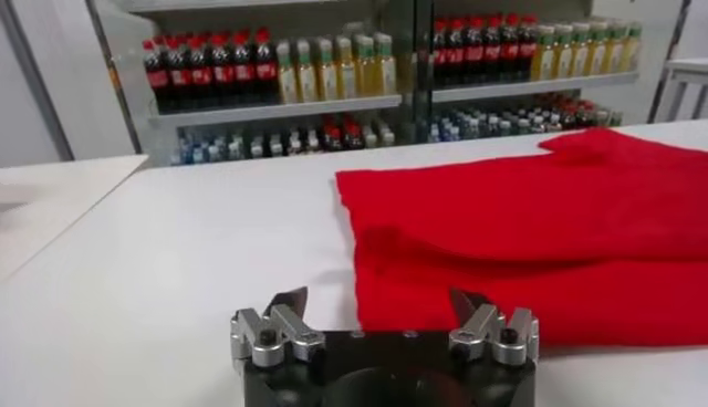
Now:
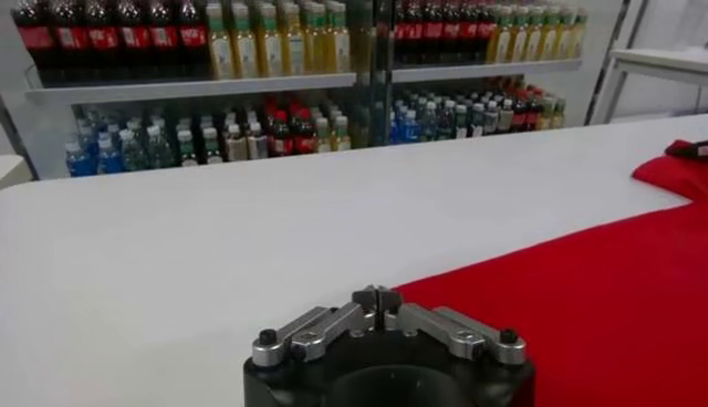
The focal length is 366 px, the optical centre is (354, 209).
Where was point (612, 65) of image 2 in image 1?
[670, 76]
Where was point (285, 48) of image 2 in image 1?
[339, 76]
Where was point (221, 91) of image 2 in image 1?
[288, 113]
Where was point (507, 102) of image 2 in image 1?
[554, 117]
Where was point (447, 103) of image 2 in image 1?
[491, 120]
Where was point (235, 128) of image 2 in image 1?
[297, 144]
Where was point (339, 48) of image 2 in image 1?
[385, 74]
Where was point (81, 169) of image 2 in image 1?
hidden
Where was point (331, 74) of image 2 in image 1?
[379, 96]
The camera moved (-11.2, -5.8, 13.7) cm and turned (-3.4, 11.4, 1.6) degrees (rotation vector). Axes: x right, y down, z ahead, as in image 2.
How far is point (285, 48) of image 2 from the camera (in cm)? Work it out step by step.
In image 1: (339, 76)
Lens distortion: small
Without the rotation = (339, 76) rotated by (3.4, -11.4, -1.6) degrees = (259, 48)
Disparity in x = 259 − 285 = -26 px
Pixels from centre = 259 − 354 = -95 px
Depth = (focal length × move right − pixels from centre × move ahead) / disparity = (366 × (-11.2) − (-95) × 13.7) / (-26) = (-4099.2 − (-1301.5)) / (-26) = -2797.7 / (-26) = 107.6 cm
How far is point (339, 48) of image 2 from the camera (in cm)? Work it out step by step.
In image 1: (385, 74)
Lens distortion: small
Without the rotation = (385, 74) rotated by (3.4, -11.4, -1.6) degrees = (308, 48)
Disparity in x = 308 − 339 = -31 px
Pixels from centre = 308 − 354 = -46 px
Depth = (focal length × move right − pixels from centre × move ahead) / disparity = (366 × (-11.2) − (-46) × 13.7) / (-31) = (-4099.2 − (-630.2)) / (-31) = -3469 / (-31) = 111.9 cm
